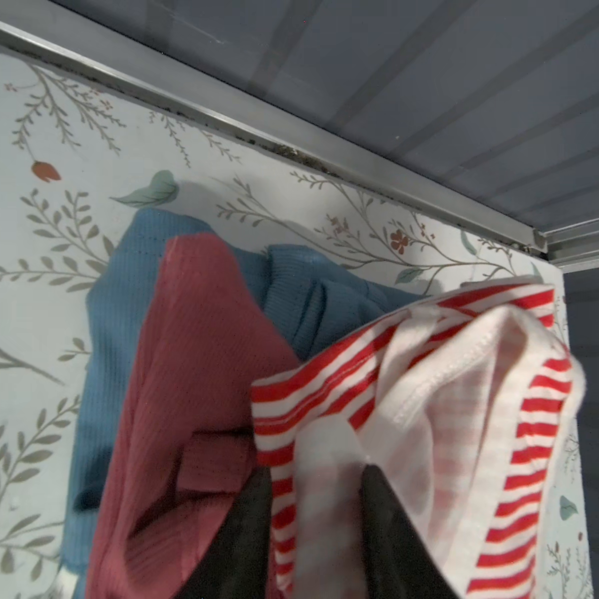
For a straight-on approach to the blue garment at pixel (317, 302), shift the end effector 0.3 cm to the left and 1.4 cm up.
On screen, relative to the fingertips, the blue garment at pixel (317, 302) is higher.
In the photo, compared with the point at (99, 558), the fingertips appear higher.
